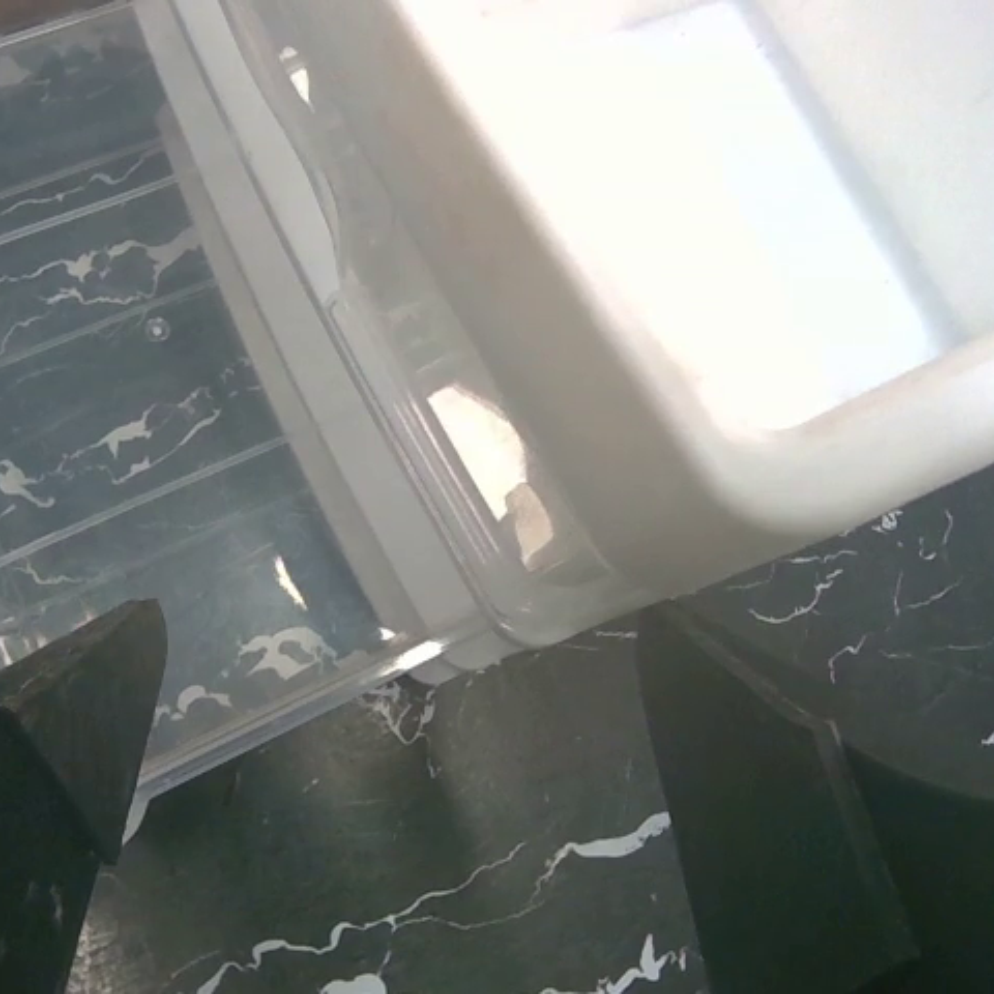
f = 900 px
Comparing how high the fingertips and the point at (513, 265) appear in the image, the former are lower.
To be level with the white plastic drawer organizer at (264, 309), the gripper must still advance 7.1 in.
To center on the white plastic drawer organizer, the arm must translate left.
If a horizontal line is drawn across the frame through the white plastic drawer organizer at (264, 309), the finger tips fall below it.
